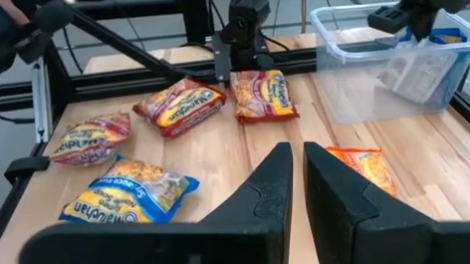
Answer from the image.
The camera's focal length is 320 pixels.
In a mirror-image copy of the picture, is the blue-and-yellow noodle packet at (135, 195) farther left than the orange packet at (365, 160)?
no
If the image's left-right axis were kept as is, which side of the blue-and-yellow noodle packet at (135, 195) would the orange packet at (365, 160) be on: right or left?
right
